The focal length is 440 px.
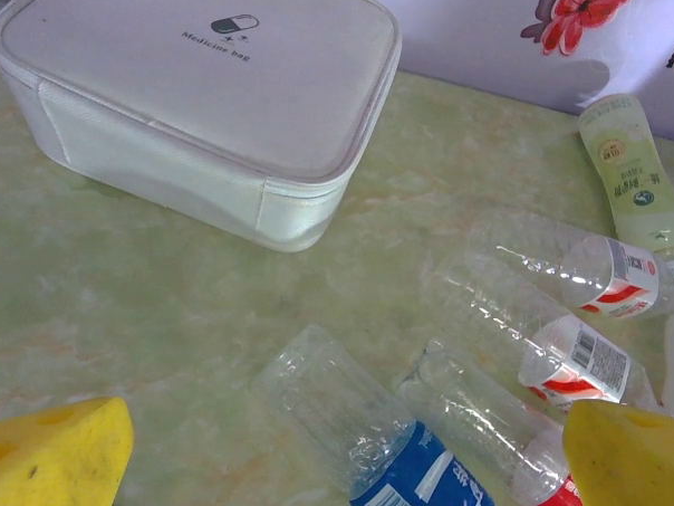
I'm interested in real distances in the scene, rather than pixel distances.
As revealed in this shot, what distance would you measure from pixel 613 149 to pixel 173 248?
459 millimetres

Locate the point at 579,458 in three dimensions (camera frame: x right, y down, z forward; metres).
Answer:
(0.050, 0.042, 0.088)

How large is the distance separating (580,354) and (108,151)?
1.213 ft

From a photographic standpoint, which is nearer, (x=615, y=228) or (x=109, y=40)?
(x=109, y=40)

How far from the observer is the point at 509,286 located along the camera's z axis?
14.35 inches

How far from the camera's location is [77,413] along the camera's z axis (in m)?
0.08

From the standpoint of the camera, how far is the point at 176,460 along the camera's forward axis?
0.915 feet

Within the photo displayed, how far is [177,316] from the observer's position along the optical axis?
319 mm

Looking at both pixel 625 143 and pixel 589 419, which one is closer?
pixel 589 419

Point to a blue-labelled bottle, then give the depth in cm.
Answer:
[413, 475], 25.5 cm

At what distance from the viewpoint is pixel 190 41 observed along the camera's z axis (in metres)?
0.32

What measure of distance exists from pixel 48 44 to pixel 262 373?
261mm

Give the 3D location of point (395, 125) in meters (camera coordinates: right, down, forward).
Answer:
(0.062, -0.134, 0.461)

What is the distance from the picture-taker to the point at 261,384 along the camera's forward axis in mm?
312

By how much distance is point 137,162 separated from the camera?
12.04 inches

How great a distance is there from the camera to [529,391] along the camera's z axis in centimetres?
36.2

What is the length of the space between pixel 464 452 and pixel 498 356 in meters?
0.09

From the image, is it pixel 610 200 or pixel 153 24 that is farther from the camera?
pixel 610 200
